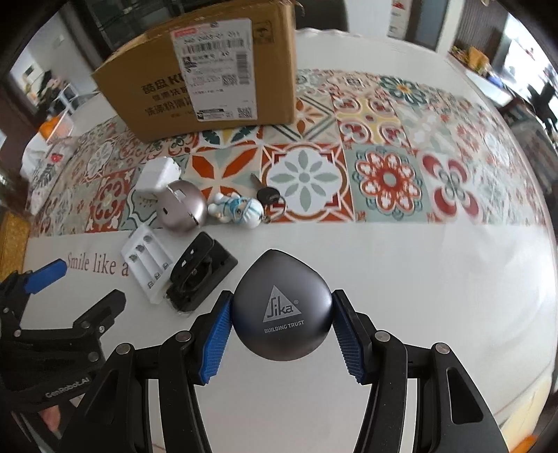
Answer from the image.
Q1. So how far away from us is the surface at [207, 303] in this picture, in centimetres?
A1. Roughly 18 centimetres.

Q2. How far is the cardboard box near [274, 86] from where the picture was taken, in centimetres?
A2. The camera is 17 centimetres from the cardboard box near [274, 86].

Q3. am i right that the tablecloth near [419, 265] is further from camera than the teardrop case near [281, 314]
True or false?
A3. true

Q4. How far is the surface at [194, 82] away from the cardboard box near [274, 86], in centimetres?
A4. approx 8 centimetres

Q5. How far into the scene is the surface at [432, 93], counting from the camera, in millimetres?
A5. The depth is 251 millimetres.

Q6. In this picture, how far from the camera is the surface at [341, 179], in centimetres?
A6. Around 20 centimetres.

